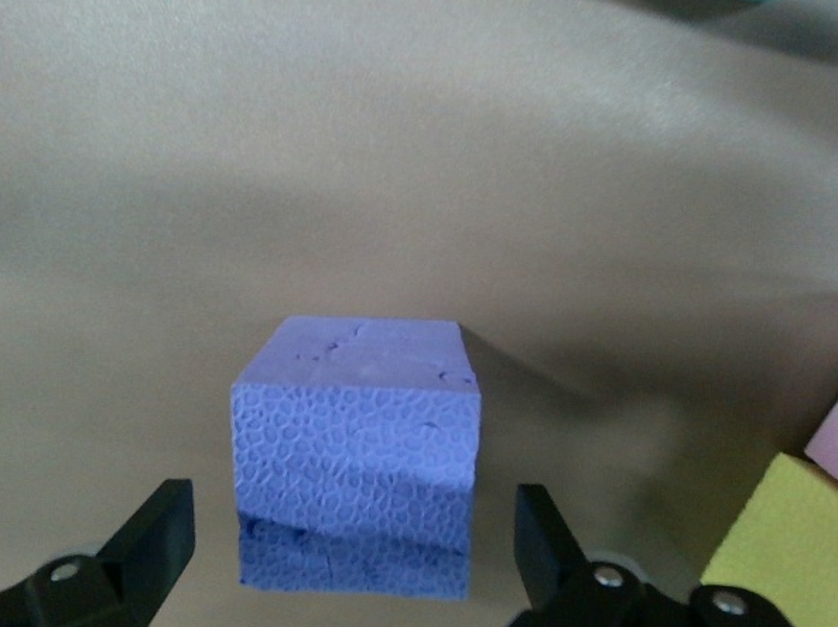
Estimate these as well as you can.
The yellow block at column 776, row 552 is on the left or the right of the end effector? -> right
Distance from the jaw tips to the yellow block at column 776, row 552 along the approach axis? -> approx. 1.1cm
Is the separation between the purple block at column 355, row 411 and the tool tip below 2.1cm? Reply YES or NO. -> NO
